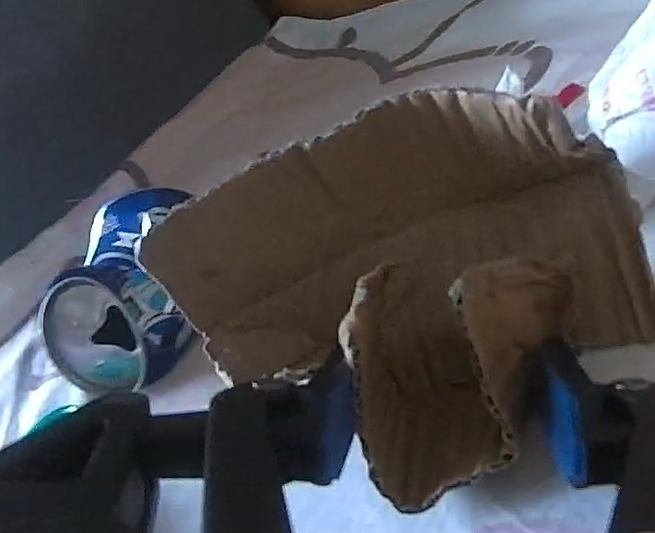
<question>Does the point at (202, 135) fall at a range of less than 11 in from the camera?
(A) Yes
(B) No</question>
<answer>B</answer>
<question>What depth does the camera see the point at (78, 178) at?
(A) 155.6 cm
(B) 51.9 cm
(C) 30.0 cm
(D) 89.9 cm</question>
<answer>B</answer>
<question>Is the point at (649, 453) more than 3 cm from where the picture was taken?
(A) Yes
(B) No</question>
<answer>A</answer>
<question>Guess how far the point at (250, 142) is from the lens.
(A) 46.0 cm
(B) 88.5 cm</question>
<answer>A</answer>
